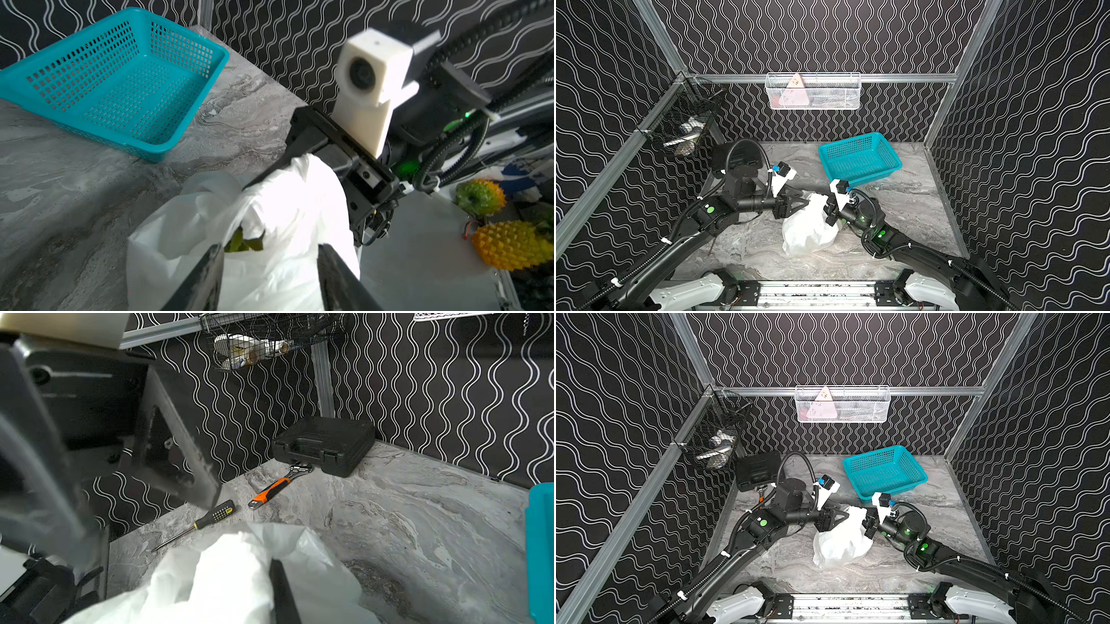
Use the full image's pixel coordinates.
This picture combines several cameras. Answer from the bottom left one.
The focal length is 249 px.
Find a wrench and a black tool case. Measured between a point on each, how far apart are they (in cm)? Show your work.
Wrench: at (279, 484), depth ~ 61.8 cm
Black tool case: at (322, 444), depth ~ 64.7 cm
Difference in the image plane ~ 14.4 cm
Depth difference = 64.7 - 61.8 = 2.9 cm
Total distance = sqrt(difference in the image plane**2 + depth difference**2) = sqrt(14.4**2 + 2.9**2) = 14.7 cm
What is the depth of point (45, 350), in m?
0.097
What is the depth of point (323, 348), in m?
0.831
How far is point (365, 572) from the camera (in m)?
0.384
